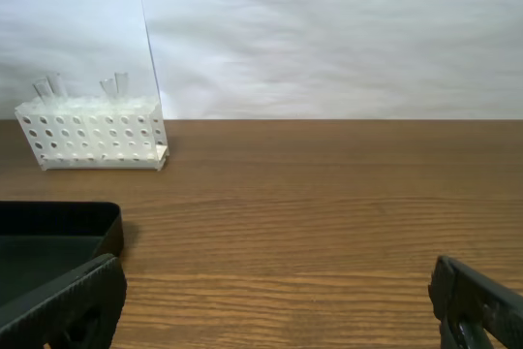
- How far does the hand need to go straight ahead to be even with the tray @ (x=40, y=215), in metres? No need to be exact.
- Around 0.20 m forward.
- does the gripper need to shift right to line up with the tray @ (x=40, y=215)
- no
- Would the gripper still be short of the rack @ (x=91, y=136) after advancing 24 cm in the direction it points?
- yes
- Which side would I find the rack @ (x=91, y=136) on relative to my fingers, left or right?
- Should be left.
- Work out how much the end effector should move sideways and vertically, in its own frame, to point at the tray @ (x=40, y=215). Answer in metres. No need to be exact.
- It's 0.26 m left and 0.12 m down in the gripper's frame.
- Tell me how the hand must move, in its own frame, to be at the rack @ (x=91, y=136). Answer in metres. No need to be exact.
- In the end effector's own frame, reaching the rack @ (x=91, y=136) takes a move of 0.27 m left, 0.09 m down and 0.34 m forward.
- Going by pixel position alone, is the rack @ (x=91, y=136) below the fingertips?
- No.
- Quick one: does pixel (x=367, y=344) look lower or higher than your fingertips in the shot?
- Pixel (x=367, y=344) is lower in the shot.
